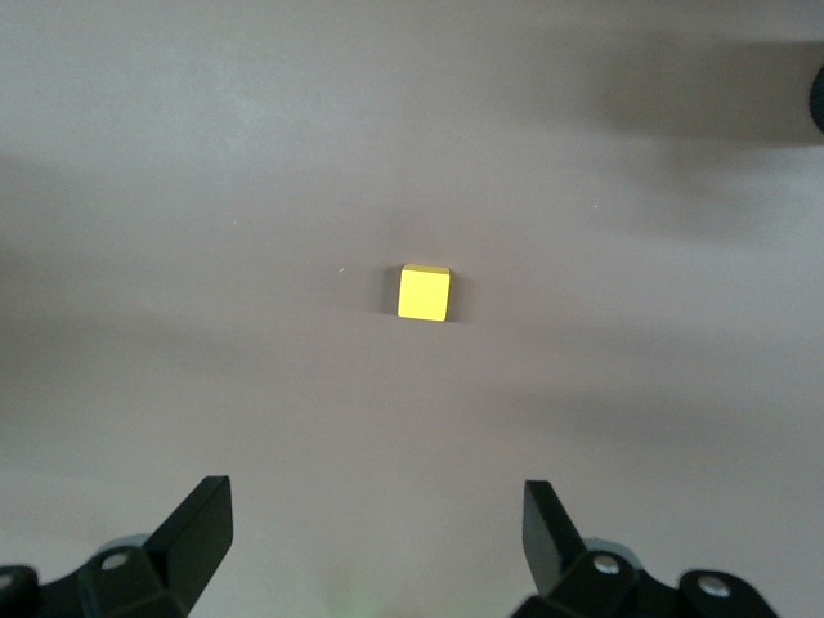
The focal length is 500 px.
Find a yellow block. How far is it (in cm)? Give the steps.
Location: (425, 283)
Edge pixels: (421, 318), (426, 265)
Size in pixels = √((426 − 421)² + (318 − 265)²) = 53 px
Real size ≈ 5.5 cm
Depth = focal length × real size ÷ size in pixels = 500 × 5.5 ÷ 53 = 51.9 cm
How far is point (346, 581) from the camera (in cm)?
65.6
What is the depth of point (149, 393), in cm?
61.0
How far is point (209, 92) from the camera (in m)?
0.525
